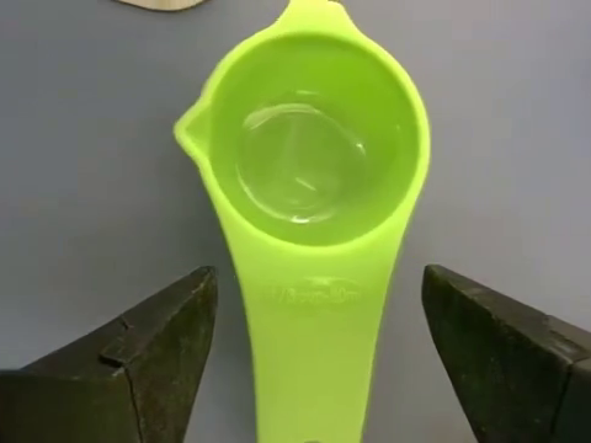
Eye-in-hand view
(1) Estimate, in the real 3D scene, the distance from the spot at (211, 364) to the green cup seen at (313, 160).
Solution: 85 mm
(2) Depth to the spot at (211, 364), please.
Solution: 150 mm
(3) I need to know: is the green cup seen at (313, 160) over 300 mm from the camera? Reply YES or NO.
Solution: NO
